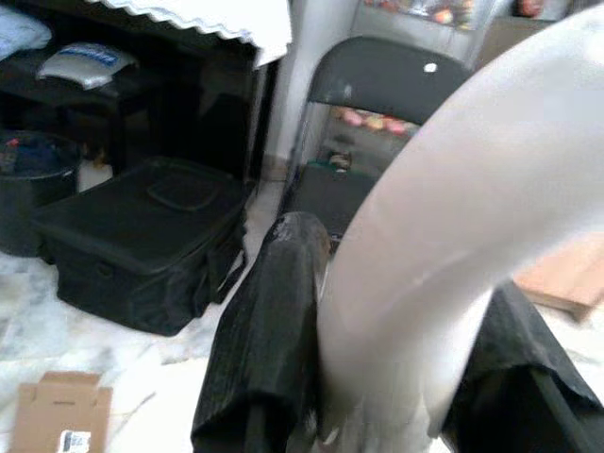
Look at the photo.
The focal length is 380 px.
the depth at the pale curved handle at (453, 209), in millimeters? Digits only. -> 60
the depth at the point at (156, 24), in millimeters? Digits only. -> 952
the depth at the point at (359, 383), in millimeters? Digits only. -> 58
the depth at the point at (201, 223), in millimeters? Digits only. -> 941
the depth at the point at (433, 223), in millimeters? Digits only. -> 62
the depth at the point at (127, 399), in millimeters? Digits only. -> 786
